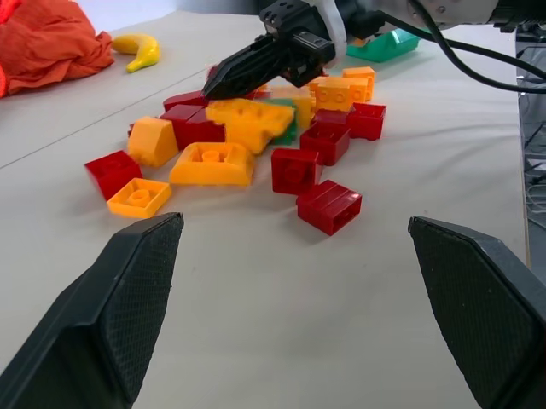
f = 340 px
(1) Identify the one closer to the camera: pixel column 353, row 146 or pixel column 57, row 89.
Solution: Pixel column 353, row 146
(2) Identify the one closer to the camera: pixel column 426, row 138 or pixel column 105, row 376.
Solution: Pixel column 105, row 376
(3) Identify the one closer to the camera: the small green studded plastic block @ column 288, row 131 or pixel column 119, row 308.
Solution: Pixel column 119, row 308
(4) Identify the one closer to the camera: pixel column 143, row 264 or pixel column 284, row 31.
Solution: Pixel column 143, row 264
